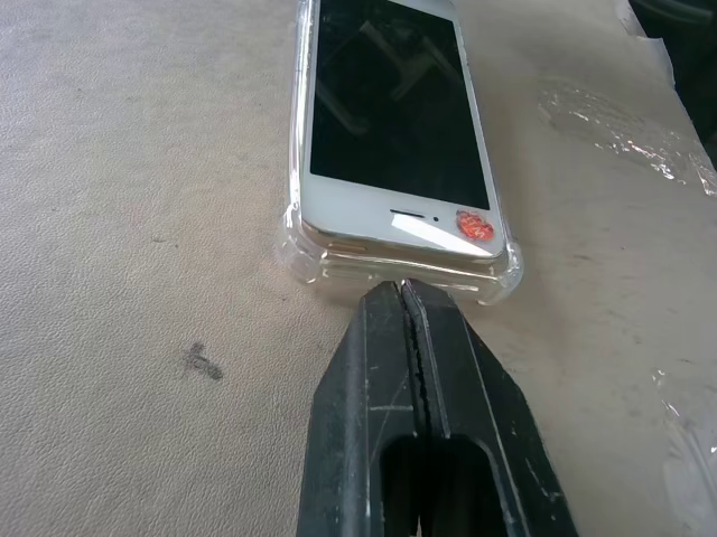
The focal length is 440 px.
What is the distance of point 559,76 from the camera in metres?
0.208

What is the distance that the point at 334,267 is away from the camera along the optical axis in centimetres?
10.2

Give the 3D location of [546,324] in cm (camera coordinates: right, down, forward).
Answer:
(5.0, 1.5, 11.7)

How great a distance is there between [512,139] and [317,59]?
0.077m

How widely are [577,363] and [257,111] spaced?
4.49 inches

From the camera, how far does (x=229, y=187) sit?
114 millimetres

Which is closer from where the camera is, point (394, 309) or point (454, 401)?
point (454, 401)

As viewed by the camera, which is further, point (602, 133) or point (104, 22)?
point (602, 133)

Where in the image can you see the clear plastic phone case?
(294, 241)

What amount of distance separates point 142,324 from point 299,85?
3.01 inches

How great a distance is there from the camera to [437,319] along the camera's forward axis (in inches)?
3.03

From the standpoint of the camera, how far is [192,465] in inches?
2.98

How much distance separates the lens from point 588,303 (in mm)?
126

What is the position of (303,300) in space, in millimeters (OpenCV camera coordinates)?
(-13, 7, 102)

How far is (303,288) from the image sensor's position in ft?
0.342

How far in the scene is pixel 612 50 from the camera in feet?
0.831

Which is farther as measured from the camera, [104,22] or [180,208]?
[104,22]
